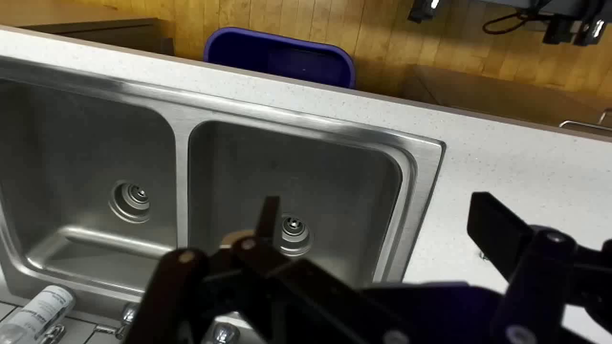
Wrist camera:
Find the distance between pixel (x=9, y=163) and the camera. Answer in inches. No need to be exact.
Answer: 28 inches
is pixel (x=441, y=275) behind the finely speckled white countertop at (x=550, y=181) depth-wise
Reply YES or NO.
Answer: YES
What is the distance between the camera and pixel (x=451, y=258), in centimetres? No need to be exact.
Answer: 60 centimetres
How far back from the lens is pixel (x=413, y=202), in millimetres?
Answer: 564 millimetres
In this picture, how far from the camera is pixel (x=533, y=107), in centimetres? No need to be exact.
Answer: 93 centimetres
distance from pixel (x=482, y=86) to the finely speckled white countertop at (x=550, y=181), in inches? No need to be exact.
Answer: 27 inches
